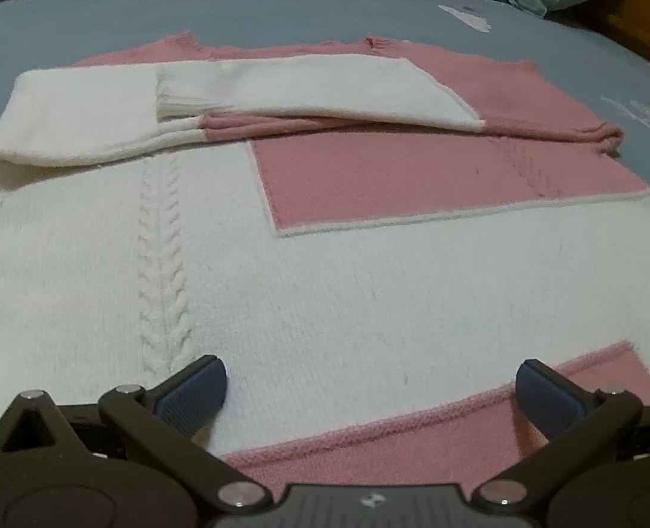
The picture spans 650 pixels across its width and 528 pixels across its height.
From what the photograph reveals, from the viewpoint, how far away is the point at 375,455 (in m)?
0.132

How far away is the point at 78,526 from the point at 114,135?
230 mm

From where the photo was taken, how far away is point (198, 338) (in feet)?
0.511

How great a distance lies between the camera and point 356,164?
0.246 meters

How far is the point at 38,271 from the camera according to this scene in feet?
0.541

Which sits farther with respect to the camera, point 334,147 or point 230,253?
point 334,147

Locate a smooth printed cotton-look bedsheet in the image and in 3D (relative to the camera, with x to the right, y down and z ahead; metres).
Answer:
(318, 3), at (-0.018, -0.363, 0.549)

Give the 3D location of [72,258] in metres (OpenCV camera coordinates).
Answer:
(-0.111, -0.002, 0.173)

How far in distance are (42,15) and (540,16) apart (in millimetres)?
954

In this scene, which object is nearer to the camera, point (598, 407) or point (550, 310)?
point (598, 407)

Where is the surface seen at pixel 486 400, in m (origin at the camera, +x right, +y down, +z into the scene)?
(0.057, 0.050, 0.148)

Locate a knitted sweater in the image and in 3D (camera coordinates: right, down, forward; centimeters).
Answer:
(354,273), at (1.2, 0.4, 18.7)

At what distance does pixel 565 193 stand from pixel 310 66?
20.8 cm

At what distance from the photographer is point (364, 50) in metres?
0.396

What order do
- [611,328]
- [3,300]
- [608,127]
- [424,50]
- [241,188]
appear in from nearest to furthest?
[3,300]
[611,328]
[241,188]
[608,127]
[424,50]

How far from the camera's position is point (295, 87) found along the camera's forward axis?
29.1 centimetres

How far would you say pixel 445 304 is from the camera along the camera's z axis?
7.07 inches

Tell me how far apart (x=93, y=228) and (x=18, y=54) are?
354 millimetres

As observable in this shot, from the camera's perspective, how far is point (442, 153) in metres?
0.268
